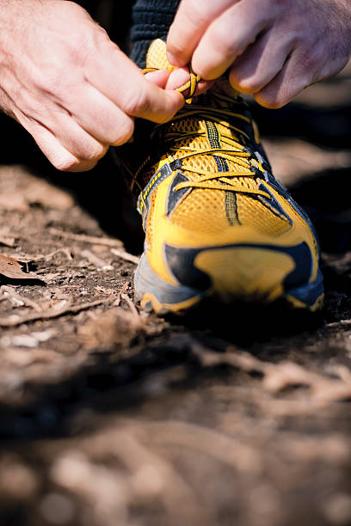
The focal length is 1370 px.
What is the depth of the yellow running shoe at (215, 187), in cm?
76.3
